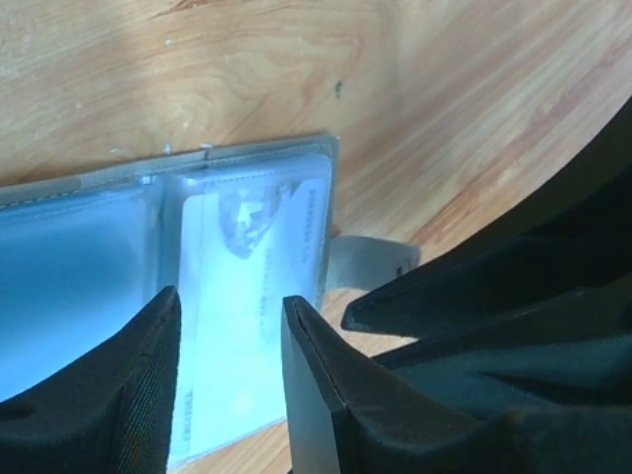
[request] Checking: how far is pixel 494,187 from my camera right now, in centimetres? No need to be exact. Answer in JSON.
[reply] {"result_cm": 33}
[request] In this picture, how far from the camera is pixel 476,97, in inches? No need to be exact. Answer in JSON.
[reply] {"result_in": 11}
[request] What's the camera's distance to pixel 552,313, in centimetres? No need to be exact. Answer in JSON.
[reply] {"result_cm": 17}
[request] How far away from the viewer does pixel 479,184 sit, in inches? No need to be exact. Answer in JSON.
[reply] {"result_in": 13}
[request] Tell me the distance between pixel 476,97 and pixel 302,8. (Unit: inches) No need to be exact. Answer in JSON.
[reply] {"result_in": 5}
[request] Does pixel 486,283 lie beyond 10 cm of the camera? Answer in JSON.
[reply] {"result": true}
